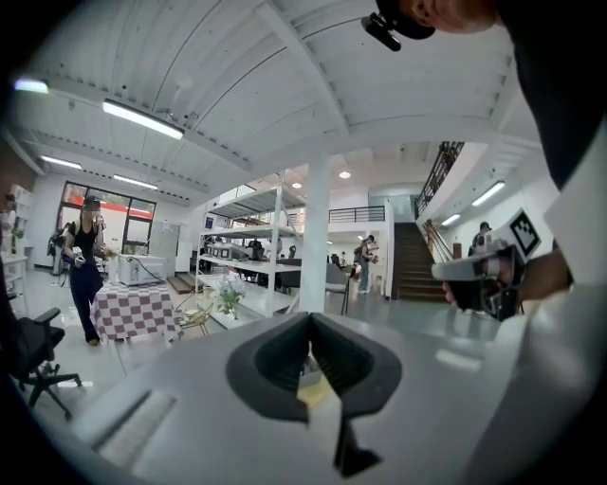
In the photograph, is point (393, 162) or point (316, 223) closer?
point (316, 223)

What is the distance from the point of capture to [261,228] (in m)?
1.41

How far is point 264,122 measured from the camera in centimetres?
158.2

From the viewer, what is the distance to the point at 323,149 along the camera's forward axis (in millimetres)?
1741

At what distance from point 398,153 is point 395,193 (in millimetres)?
2349

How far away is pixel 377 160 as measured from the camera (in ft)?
21.44

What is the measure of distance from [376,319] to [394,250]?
1636mm

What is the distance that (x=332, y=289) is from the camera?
1.92 metres

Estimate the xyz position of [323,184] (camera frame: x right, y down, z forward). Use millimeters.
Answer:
(214, -724, 1713)

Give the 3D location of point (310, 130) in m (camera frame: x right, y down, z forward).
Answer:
(0.054, -1.591, 1.731)

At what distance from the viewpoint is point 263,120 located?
1.55 metres

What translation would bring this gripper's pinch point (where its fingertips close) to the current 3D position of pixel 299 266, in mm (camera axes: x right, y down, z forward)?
(-103, 258, 1660)

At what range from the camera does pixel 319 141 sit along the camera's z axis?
1781 millimetres

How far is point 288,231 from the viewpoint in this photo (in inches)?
61.27

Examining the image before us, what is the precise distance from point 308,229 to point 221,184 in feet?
9.74

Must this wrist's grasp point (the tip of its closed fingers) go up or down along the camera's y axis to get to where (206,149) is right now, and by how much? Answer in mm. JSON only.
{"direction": "up", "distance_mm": 1523}

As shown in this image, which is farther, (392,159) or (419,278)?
(392,159)

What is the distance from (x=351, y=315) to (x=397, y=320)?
0.73 m

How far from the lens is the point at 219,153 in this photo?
1.96m

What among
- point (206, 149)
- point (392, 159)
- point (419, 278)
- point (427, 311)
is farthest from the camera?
point (392, 159)

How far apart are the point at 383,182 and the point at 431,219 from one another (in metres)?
3.54

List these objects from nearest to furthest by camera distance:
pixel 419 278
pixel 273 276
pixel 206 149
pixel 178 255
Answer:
pixel 273 276, pixel 206 149, pixel 419 278, pixel 178 255

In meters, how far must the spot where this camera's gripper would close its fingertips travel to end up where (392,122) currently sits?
2.22

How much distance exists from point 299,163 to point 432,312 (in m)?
3.43

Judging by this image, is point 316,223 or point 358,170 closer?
point 316,223

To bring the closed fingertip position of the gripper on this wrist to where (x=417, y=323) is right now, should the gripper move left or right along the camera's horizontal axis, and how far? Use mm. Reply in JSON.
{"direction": "right", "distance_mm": 1625}

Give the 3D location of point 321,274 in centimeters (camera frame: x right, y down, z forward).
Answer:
(17.8, 38.1, 164.7)
